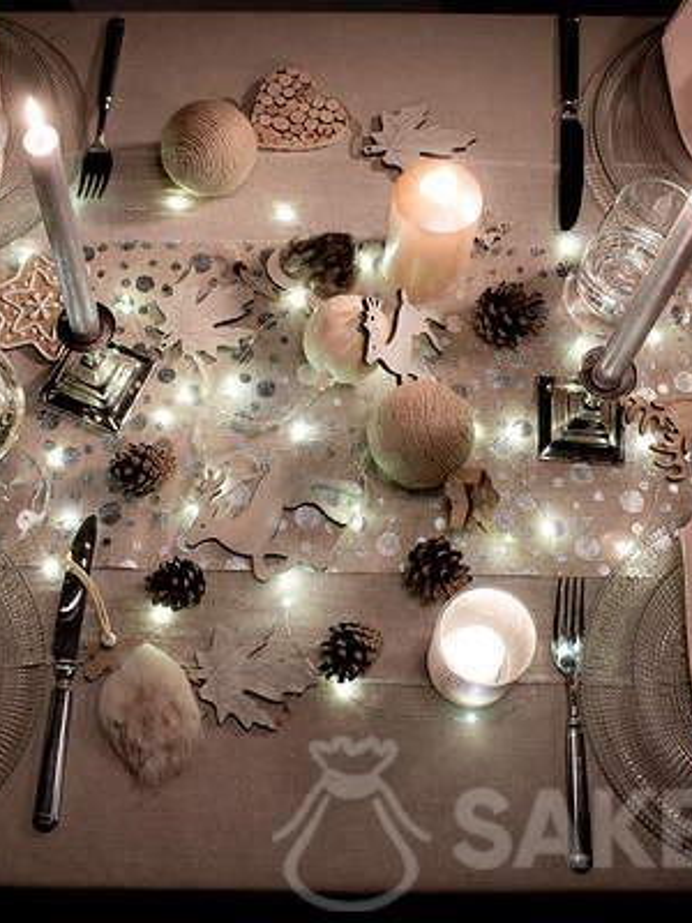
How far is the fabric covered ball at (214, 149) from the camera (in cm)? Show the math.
Edges: (209, 98), (209, 199)
Real size parallel to the image plane ≈ 11.5 cm
Size in pixels = 199 - 98 = 101 px
Focal length ≈ 1050 px
Distance from the camera = focal length · real size / size in pixels = 1050 · 11.5 / 101 = 119.6 cm
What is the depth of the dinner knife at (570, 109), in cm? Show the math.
Edges: (570, 13), (570, 230)
Real size parallel to the image plane ≈ 26.0 cm
Size in pixels = 230 - 13 = 217 px
Distance from the camera = focal length · real size / size in pixels = 1050 · 26.0 / 217 = 125.8 cm
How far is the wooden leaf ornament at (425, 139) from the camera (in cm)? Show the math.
Edges: (365, 157), (469, 132)
Real size parallel to the image plane ≈ 12.9 cm
Size in pixels = √((469 - 365)² + (157 - 132)²) = 107 px
Distance from the camera = focal length · real size / size in pixels = 1050 · 12.9 / 107 = 126.6 cm
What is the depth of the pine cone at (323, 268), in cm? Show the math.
Edges: (279, 264), (357, 264)
Real size parallel to the image plane ≈ 8.7 cm
Size in pixels = 357 - 279 = 78 px
Distance from the camera = focal length · real size / size in pixels = 1050 · 8.7 / 78 = 117.1 cm
